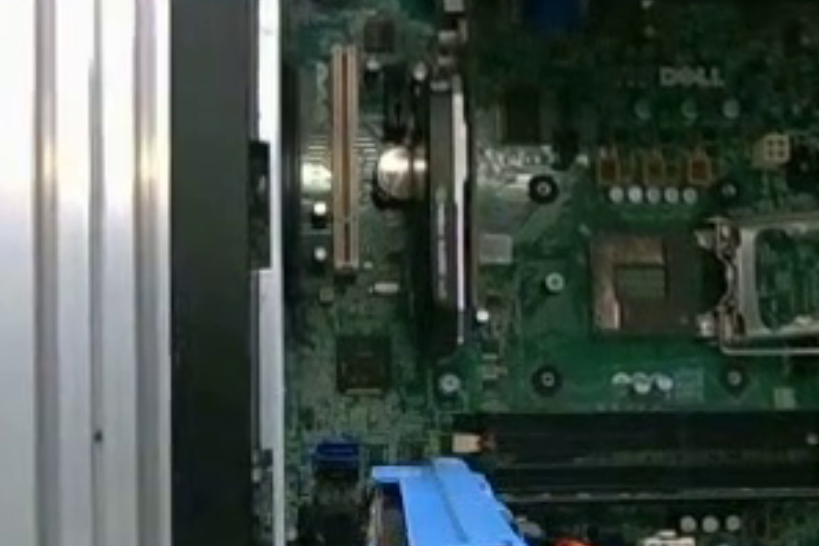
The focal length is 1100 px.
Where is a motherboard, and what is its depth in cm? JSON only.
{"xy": [572, 255], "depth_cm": 43.0}
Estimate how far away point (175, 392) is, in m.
0.26
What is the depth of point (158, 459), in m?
0.43
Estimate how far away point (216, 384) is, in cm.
26.1
